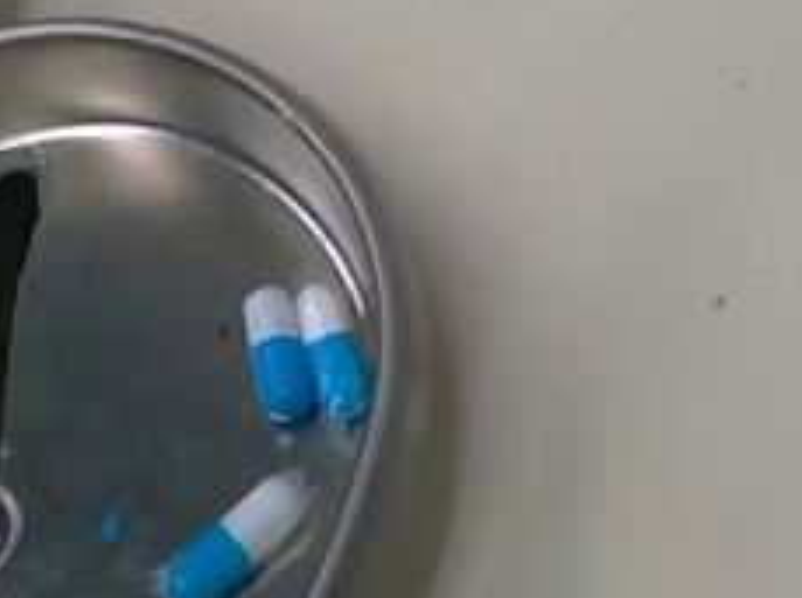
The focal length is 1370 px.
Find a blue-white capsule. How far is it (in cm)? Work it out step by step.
Pixel: (330, 337)
Opposite edges: (318, 284), (351, 420)
Apparent size = sqrt((351 - 318)^2 + (420 - 284)^2) = 140 px
Real size: about 2.1 cm
Distance = focal length * real size / apparent size = 1370 * 2.1 / 140 = 20.6 cm
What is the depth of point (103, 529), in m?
0.185
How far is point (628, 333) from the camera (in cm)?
19.3
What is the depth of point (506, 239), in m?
0.205
